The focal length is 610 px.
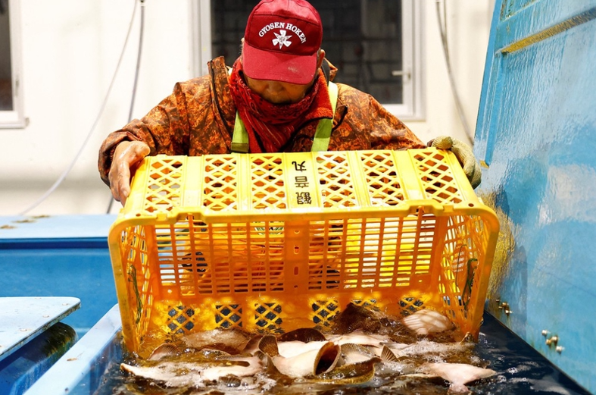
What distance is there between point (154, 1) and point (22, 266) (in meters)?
2.26

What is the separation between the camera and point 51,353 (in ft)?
6.15

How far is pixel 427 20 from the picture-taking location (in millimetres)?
4441

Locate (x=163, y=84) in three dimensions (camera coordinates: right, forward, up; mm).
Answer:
(-971, 4425, 813)

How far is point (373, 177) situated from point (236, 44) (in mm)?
3833

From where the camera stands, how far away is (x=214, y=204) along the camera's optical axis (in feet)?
4.73

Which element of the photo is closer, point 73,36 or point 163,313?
point 163,313

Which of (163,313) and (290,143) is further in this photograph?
(290,143)

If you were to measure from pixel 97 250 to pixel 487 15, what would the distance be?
10.4 ft

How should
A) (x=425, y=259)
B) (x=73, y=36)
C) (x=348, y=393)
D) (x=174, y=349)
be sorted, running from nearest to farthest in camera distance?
(x=348, y=393) < (x=174, y=349) < (x=425, y=259) < (x=73, y=36)

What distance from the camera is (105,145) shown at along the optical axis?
5.91 ft

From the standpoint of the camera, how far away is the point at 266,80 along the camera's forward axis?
6.35 ft

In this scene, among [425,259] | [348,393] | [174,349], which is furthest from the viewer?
[425,259]

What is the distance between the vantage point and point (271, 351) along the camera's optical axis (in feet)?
4.79

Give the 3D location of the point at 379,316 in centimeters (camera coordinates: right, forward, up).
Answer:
(24, 178, -34)

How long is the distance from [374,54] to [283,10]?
123 inches

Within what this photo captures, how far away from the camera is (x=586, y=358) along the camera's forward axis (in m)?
1.13

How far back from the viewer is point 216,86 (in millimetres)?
2126

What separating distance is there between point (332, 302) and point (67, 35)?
3.39m

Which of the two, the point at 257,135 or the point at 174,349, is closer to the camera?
the point at 174,349

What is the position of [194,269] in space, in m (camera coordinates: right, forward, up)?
(-0.29, 1.69, -0.20)

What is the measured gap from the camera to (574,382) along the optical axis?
1359 millimetres

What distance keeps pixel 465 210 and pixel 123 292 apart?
81cm
